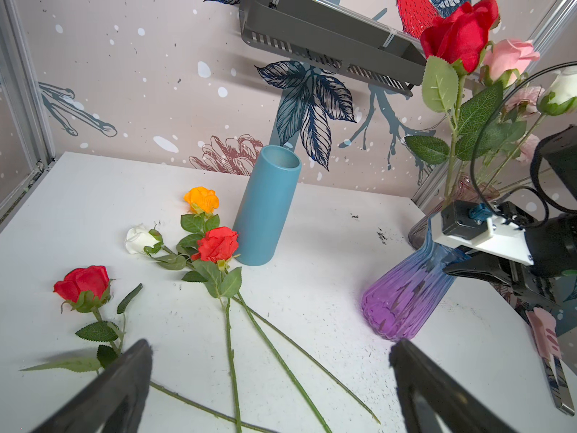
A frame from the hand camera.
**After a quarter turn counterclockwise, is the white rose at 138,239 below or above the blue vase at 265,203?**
below

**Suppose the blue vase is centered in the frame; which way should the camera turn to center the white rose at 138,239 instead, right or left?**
left

